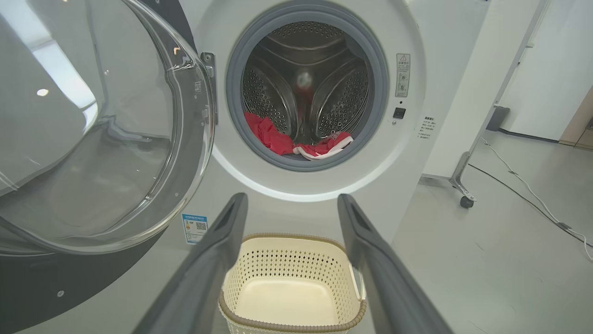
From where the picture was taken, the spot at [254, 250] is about 56 cm away.
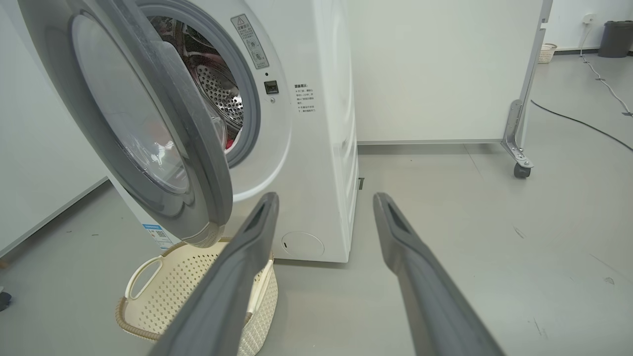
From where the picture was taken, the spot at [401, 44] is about 79 cm away.
